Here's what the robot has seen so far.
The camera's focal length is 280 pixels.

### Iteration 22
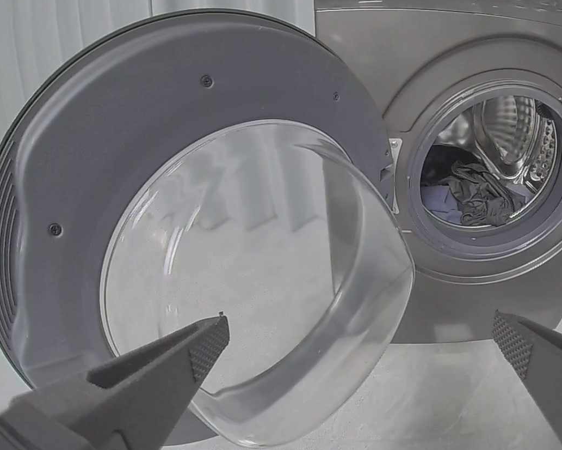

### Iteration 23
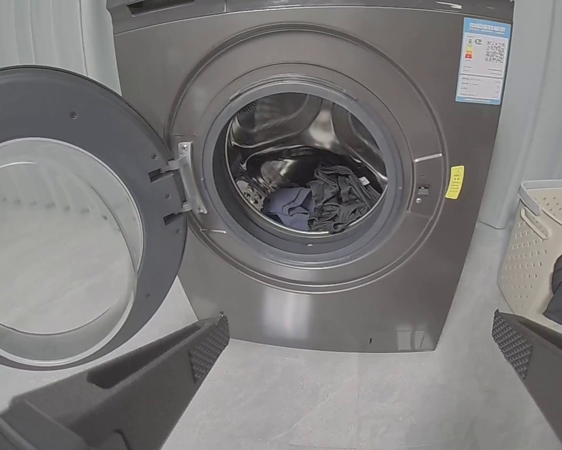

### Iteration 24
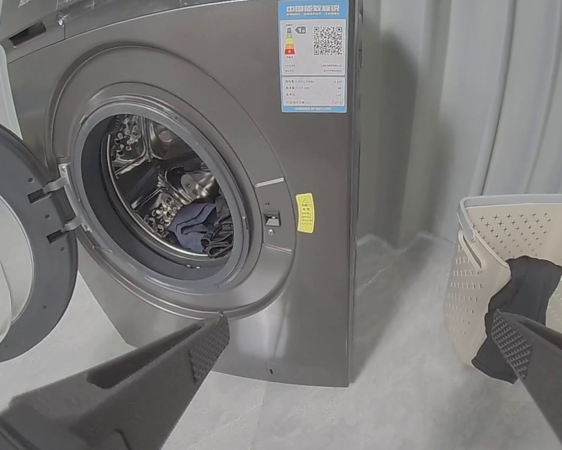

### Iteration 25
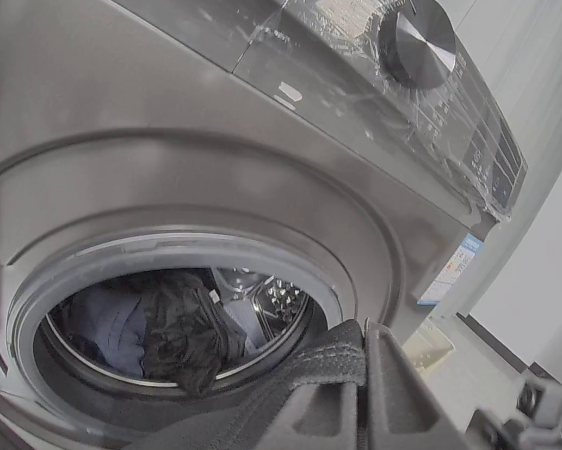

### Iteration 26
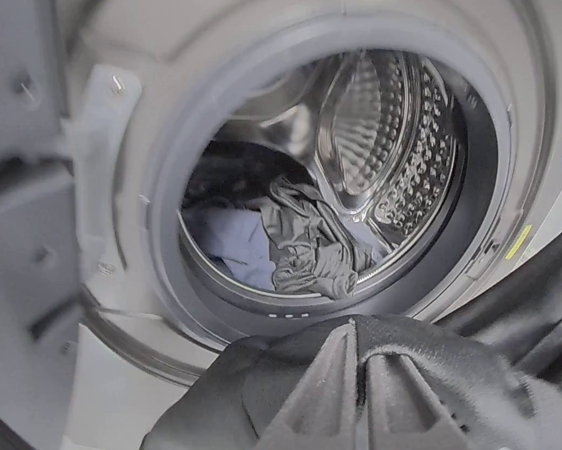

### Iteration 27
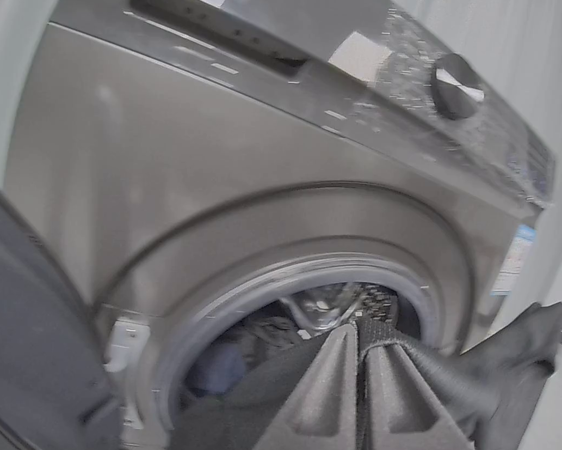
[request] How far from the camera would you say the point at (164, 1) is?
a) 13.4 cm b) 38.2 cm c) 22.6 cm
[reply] a) 13.4 cm
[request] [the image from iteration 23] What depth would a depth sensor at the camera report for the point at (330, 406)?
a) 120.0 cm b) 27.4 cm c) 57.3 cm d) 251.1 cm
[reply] c) 57.3 cm
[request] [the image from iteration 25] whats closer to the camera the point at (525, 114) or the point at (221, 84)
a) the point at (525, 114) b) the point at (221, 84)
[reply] b) the point at (221, 84)
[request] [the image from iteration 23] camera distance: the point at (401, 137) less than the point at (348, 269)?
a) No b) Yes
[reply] b) Yes
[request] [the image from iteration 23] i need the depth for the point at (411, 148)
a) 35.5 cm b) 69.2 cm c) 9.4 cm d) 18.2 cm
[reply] a) 35.5 cm
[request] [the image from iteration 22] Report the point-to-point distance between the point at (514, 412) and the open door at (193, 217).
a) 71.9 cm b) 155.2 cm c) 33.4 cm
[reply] a) 71.9 cm
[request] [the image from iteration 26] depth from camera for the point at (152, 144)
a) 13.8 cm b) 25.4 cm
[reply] a) 13.8 cm
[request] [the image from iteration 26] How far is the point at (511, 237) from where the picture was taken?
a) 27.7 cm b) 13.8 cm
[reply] a) 27.7 cm
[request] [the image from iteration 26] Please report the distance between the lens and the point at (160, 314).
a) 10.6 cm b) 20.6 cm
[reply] b) 20.6 cm
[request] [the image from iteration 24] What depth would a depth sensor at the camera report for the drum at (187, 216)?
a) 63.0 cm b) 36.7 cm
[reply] a) 63.0 cm
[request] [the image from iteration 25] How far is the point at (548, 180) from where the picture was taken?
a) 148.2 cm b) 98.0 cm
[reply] a) 148.2 cm
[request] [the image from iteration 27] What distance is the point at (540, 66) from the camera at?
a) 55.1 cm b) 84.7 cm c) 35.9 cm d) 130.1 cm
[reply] b) 84.7 cm
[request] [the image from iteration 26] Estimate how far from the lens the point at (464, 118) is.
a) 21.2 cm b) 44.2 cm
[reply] a) 21.2 cm
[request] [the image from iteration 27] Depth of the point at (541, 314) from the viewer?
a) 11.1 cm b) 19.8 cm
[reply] b) 19.8 cm
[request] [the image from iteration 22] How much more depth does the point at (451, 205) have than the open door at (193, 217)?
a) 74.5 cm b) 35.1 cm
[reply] b) 35.1 cm
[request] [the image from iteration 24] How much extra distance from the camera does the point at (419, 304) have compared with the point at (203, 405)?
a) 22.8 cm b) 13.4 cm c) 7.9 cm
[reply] b) 13.4 cm
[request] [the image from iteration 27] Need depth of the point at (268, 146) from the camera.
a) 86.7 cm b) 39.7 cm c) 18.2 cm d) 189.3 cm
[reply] c) 18.2 cm
